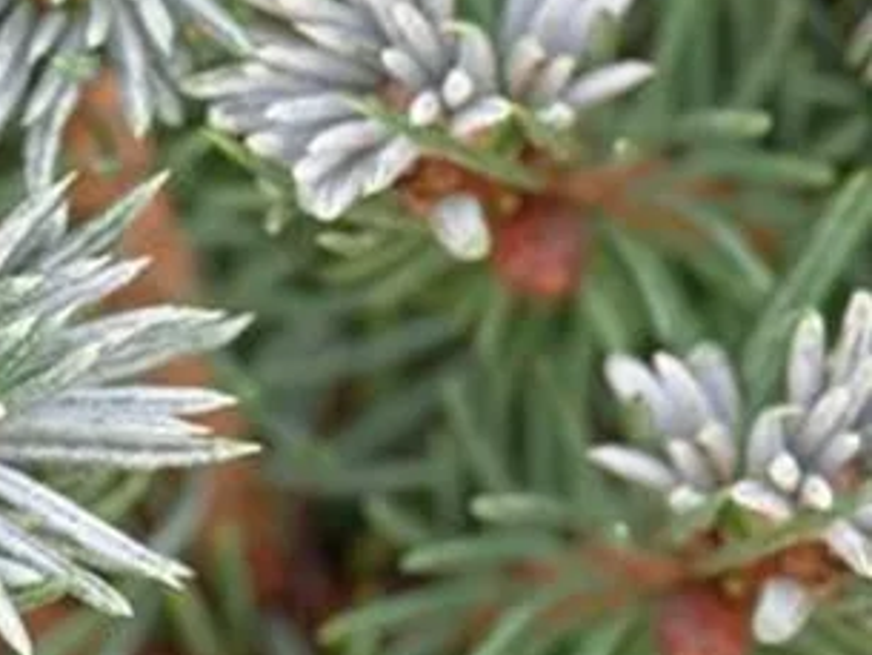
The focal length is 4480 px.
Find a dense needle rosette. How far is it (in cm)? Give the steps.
Position in the image: (410, 70)
Opposite edges: (204, 92), (644, 64)
Size in the image = sqrt((644 - 204)^2 + (92 - 64)^2) = 441 px
Real size ≈ 2.2 cm
Distance = focal length * real size / size in the image = 4480 * 2.2 / 441 = 22.3 cm
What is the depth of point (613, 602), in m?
0.239
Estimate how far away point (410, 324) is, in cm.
26.0
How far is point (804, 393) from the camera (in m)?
0.220
